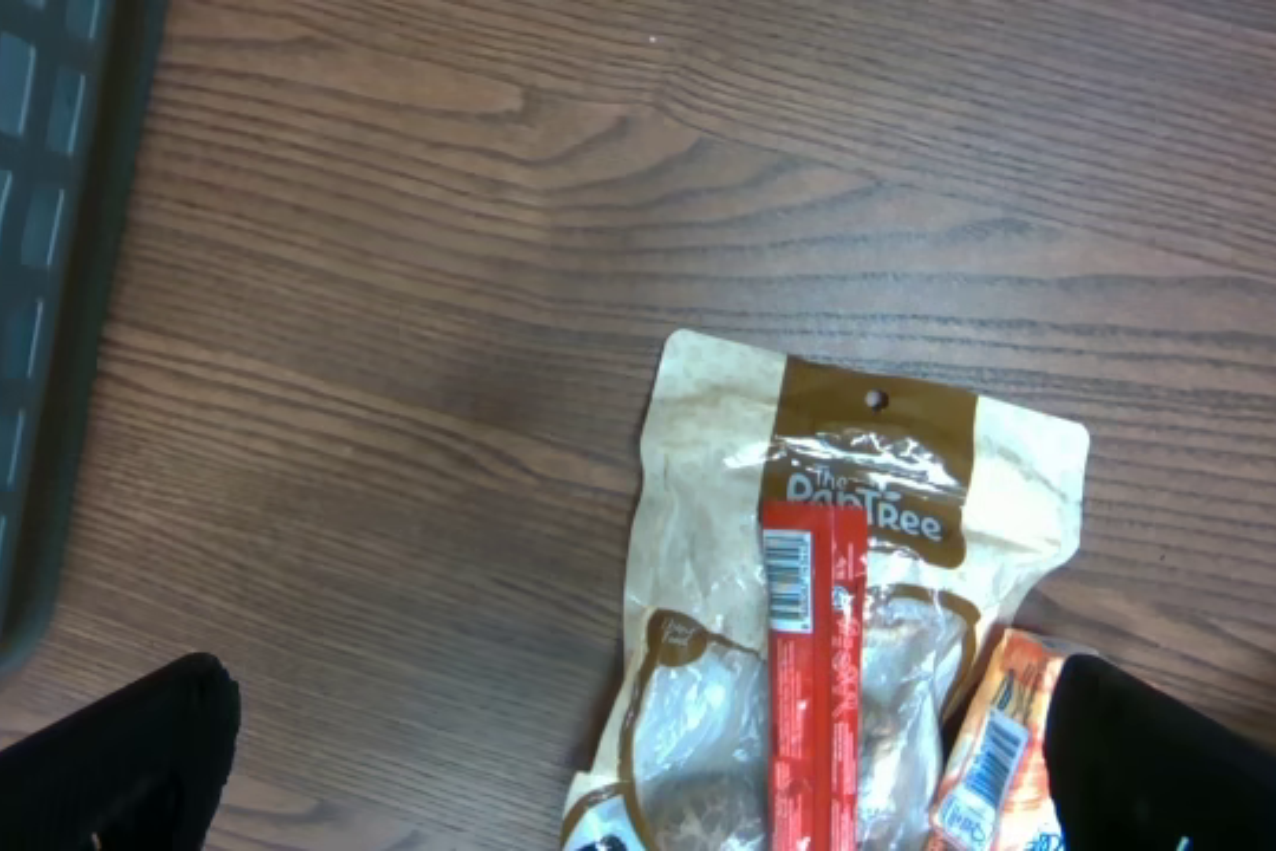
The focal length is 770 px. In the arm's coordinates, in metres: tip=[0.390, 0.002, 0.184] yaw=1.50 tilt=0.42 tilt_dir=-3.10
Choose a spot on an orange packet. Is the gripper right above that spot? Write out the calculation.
Orange packet: at (991, 811)
Where the gripper would land: (649, 502)
Gap right in the picture ≈ 0.113 m
Gap up in the picture ≈ -0.096 m
Picture right, in the arm's axes = (cos(yaw), sin(yaw)) = (cos(1.50), sin(1.50)) = (0.071, 0.997)
Picture up, in the arm's axes = (-sin(yaw), cos(yaw)) = (-0.997, 0.071)
Move = gap right × picture right + gap up × picture up = 0.113 × (0.071, 0.997) + (-0.096) × (-0.997, 0.071) = (0.104, 0.106) m
Target = tip + move = (0.390, 0.002) + (0.104, 0.106) = (0.494, 0.108) m
Length of the move = √(0.104² + 0.106²) = 0.148 m
Lined up (within 0.02 m)? 0.148 ≥ 0.02, so no
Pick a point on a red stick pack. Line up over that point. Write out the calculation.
Red stick pack: at (811, 533)
Where the gripper would land: (649, 502)
Gap right in the picture ≈ 0.053 m
Gap up in the picture ≈ -0.005 m
Picture right, in the arm's axes = (cos(yaw), sin(yaw)) = (cos(1.50), sin(1.50)) = (0.071, 0.997)
Picture up, in the arm's axes = (-sin(yaw), cos(yaw)) = (-0.997, 0.071)
Move = gap right × picture right + gap up × picture up = 0.053 × (0.071, 0.997) + (-0.005) × (-0.997, 0.071) = (0.009, 0.052) m
Target = tip + move = (0.390, 0.002) + (0.009, 0.052) = (0.399, 0.054) m
Length of the move = √(0.009² + 0.052²) = 0.053 m
Already lined up (within 0.02 m)? 0.053 ≥ 0.02, so no
